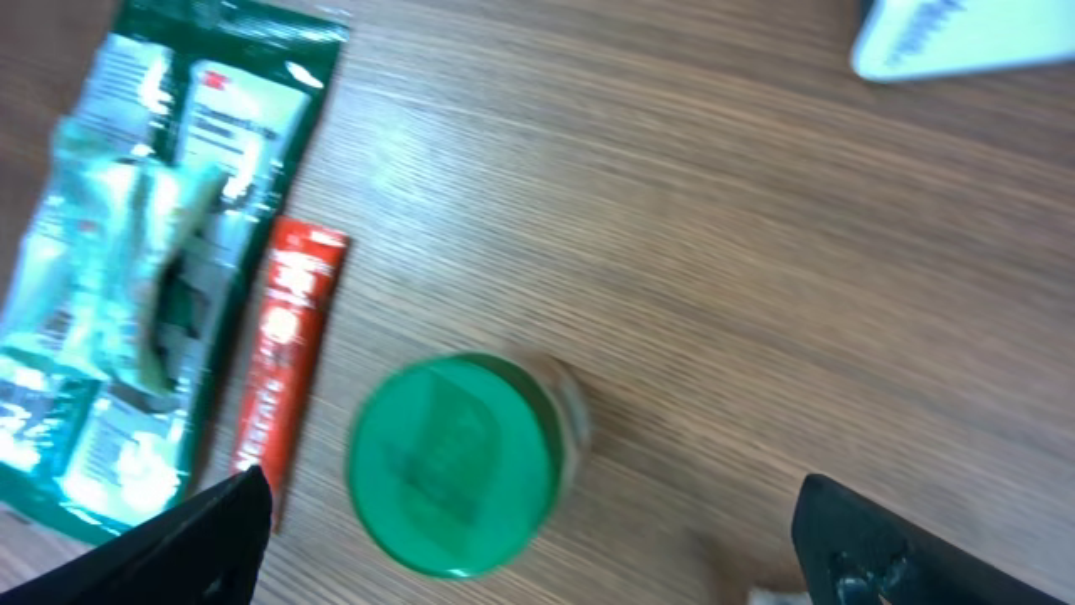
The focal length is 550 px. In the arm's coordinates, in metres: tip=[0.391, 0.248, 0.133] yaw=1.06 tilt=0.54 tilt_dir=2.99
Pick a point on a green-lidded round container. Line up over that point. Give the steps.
Green-lidded round container: pixel (467, 446)
Going straight down, the gripper lands at: (601, 407)
Offset right in the image ≈ -0.029 m
Offset up in the image ≈ -0.001 m
Image right, in the arm's axes = (cos(yaw), sin(yaw)) = (cos(1.06), sin(1.06)) = (0.489, 0.872)
Image up, in the arm's axes = (-sin(yaw), cos(yaw)) = (-0.872, 0.489)
Move = offset right * image right + offset up * image up = -0.029 * (0.489, 0.872) + (-0.001) * (-0.872, 0.489) = (-0.013, -0.026) m
Goal = tip + move = (0.391, 0.248) + (-0.013, -0.026) = (0.378, 0.222) m
Distance to move = sqrt((-0.013)^2 + (-0.026)^2) = 0.029 m
Lined up already (within 0.02 m)? 0.029 >= 0.02, so no
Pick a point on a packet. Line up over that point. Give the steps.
Packet: pixel (308, 249)
Going straight down, the gripper lands at: (601, 407)
Offset right in the image ≈ -0.139 m
Offset up in the image ≈ 0.071 m
Image right, in the arm's axes = (cos(yaw), sin(yaw)) = (cos(1.06), sin(1.06)) = (0.489, 0.872)
Image up, in the arm's axes = (-sin(yaw), cos(yaw)) = (-0.872, 0.489)
Move = offset right * image right + offset up * image up = -0.139 * (0.489, 0.872) + 0.071 * (-0.872, 0.489) = (-0.130, -0.086) m
Goal = tip + move = (0.391, 0.248) + (-0.130, -0.086) = (0.261, 0.162) m
Distance to move = sqrt((-0.130)^2 + (-0.086)^2) = 0.156 m
Lined up already (within 0.02 m)? 0.156 >= 0.02, so no
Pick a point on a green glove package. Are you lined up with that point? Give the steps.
Green glove package: pixel (180, 140)
Going straight down, the gripper lands at: (601, 407)
Offset right in the image ≈ -0.214 m
Offset up in the image ≈ 0.130 m
Image right, in the arm's axes = (cos(yaw), sin(yaw)) = (cos(1.06), sin(1.06)) = (0.489, 0.872)
Image up, in the arm's axes = (-sin(yaw), cos(yaw)) = (-0.872, 0.489)
Move = offset right * image right + offset up * image up = -0.214 * (0.489, 0.872) + 0.130 * (-0.872, 0.489) = (-0.218, -0.123) m
Goal = tip + move = (0.391, 0.248) + (-0.218, -0.123) = (0.173, 0.125) m
Distance to move = sqrt((-0.218)^2 + (-0.123)^2) = 0.250 m
Lined up (within 0.02 m)? 0.250 >= 0.02, so no
